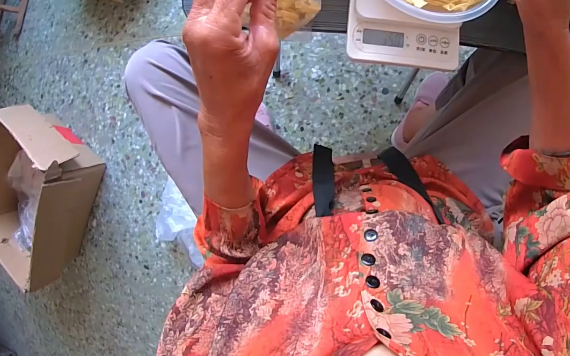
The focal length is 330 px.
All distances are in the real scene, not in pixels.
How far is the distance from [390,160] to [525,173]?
25.6 centimetres

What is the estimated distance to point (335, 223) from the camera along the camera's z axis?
0.324 meters

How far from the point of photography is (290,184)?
0.479 meters

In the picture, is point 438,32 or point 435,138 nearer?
point 438,32

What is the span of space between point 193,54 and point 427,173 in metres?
0.375

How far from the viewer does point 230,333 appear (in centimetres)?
24.8

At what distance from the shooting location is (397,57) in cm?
33.4

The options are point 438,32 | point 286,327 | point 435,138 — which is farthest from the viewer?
point 435,138

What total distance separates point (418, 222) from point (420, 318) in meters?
0.120

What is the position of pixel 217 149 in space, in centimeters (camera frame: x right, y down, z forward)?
(-5.8, -2.2, 27.4)

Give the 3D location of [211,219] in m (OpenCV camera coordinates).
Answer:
(-0.076, 0.043, 0.333)

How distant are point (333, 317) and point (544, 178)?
24.3cm

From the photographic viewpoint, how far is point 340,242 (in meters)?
0.314

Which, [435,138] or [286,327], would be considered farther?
[435,138]

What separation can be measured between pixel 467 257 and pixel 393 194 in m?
0.130

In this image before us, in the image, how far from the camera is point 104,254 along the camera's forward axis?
1077 mm

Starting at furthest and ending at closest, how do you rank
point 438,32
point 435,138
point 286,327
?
point 435,138, point 438,32, point 286,327

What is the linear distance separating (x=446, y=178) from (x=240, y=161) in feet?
1.028

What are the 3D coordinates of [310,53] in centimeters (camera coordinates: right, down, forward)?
(6.1, -33.3, 84.6)

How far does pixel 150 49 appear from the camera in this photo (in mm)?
449

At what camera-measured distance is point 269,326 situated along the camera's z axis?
0.861 ft

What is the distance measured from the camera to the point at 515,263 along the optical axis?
0.872ft
